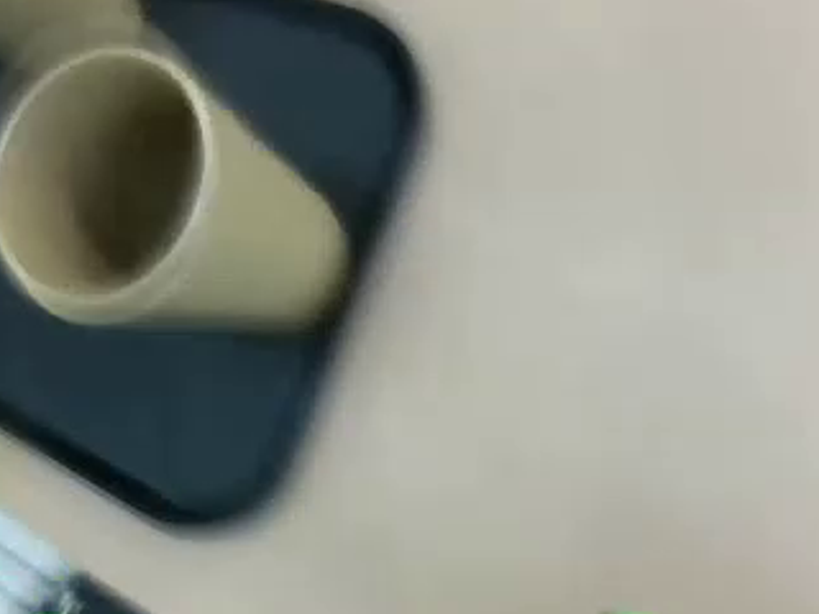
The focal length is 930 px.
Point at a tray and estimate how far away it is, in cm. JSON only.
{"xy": [180, 420], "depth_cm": 46.3}
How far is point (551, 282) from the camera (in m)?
0.404
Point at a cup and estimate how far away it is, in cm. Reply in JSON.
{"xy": [136, 203], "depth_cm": 39.1}
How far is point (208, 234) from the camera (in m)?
0.289
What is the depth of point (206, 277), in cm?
31.0
